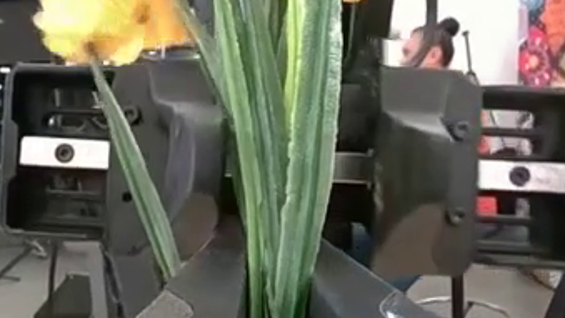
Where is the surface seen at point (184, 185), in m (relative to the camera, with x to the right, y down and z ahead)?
(-0.021, 0.006, 0.112)

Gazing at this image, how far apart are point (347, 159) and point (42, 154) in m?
0.097

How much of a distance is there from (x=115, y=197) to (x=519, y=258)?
0.123 m

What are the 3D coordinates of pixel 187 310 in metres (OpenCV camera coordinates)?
(-0.012, 0.019, 0.068)

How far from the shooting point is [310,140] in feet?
0.300

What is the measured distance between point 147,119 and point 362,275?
8.0cm

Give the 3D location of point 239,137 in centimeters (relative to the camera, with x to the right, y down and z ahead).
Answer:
(-0.8, -0.4, 9.4)

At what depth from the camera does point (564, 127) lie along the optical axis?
0.611ft

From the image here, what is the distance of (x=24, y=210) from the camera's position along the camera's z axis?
0.546 ft

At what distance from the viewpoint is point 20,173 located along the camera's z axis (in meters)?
0.166

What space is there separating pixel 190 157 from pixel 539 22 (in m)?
3.468

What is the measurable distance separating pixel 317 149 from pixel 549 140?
12.3 cm

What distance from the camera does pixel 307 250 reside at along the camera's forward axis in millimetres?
89

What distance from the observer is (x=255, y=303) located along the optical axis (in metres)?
0.085

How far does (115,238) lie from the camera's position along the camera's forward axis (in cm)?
16.0

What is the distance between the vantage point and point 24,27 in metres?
4.242

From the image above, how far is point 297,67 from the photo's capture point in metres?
0.094

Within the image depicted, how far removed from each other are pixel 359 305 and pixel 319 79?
0.039 m
